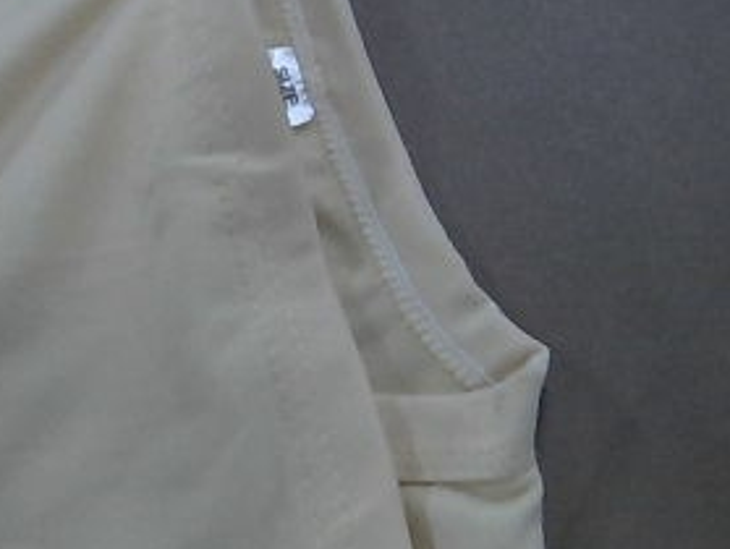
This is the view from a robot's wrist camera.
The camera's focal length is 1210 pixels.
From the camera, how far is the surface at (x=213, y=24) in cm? 28.9
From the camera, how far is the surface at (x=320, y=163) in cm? 29.6
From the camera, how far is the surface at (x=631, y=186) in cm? 28.4
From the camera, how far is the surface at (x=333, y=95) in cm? 29.9
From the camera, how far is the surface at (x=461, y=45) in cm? 29.8
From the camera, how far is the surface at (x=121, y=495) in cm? 26.9
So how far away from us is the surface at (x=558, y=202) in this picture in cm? 28.6
